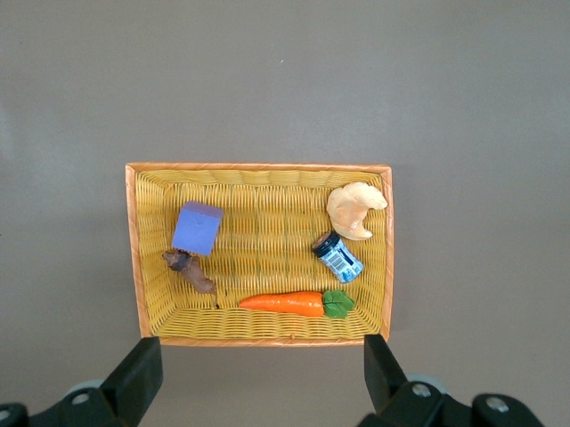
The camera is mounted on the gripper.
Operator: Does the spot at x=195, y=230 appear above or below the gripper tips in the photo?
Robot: above
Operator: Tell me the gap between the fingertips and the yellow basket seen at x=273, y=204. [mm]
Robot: roughly 417 mm
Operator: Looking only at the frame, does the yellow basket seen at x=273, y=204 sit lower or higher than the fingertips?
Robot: higher
